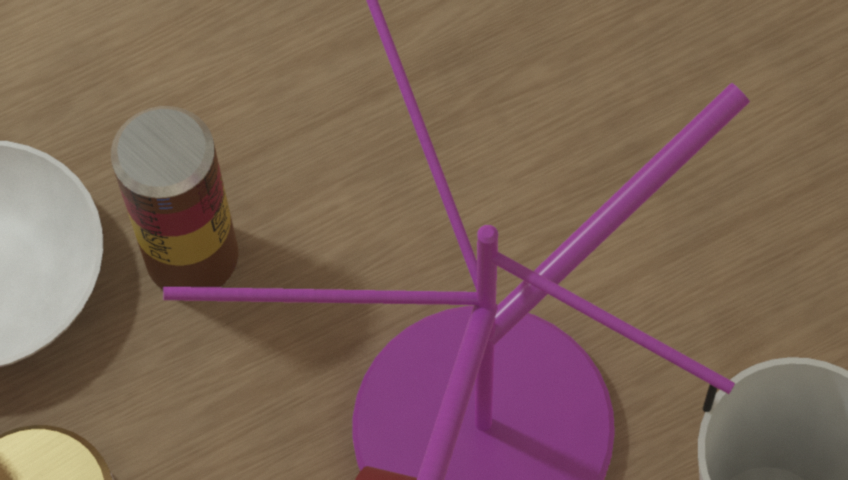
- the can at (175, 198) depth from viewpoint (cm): 104.8
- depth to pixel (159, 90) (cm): 122.1
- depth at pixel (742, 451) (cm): 99.3
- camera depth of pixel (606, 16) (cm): 123.8
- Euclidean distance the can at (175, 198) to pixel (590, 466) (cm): 26.3
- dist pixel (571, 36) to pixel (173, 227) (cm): 29.2
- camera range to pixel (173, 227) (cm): 107.6
